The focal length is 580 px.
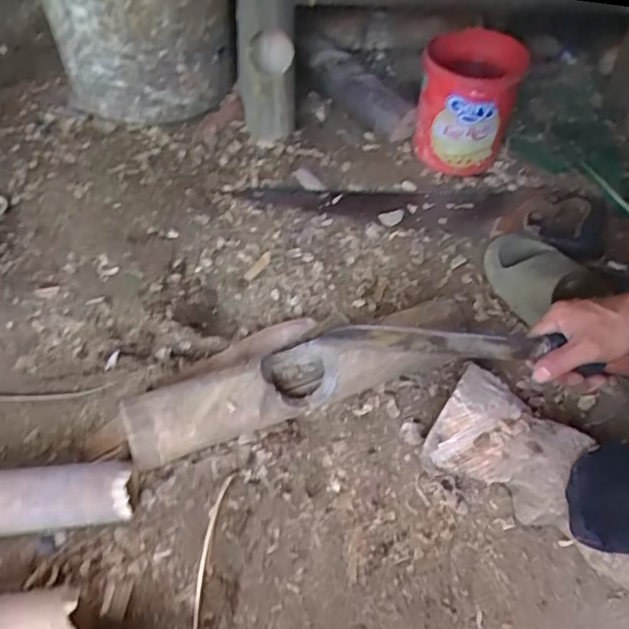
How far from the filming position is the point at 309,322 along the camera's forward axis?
2.225ft

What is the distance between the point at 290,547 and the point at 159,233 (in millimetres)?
444

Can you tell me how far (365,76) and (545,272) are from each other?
1.520 feet

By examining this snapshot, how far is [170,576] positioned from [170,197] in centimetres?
50.1

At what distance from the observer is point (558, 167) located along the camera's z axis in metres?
0.885

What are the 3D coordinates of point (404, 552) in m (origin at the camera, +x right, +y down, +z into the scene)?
(0.083, 0.219, 0.535)

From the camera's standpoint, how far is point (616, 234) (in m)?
0.798

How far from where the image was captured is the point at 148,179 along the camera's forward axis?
0.835 metres

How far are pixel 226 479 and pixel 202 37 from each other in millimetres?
625

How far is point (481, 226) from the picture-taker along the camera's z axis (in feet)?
2.634

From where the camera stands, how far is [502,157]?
0.913m

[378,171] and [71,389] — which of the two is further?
[378,171]

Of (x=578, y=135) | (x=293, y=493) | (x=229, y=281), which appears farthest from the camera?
(x=578, y=135)

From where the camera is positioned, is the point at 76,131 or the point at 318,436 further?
the point at 76,131

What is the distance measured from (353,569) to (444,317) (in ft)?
0.902

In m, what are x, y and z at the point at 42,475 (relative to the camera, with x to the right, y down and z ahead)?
(-0.239, 0.142, 0.511)

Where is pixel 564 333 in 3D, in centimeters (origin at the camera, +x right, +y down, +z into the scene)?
(22.9, 1.7, 53.2)

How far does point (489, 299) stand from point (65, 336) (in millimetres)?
502

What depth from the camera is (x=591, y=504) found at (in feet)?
1.679

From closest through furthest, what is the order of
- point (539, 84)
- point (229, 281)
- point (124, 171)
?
point (229, 281), point (124, 171), point (539, 84)

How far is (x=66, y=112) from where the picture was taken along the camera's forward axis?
90.3 centimetres

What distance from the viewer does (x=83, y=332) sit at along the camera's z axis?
0.657m

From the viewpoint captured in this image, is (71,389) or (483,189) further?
(483,189)
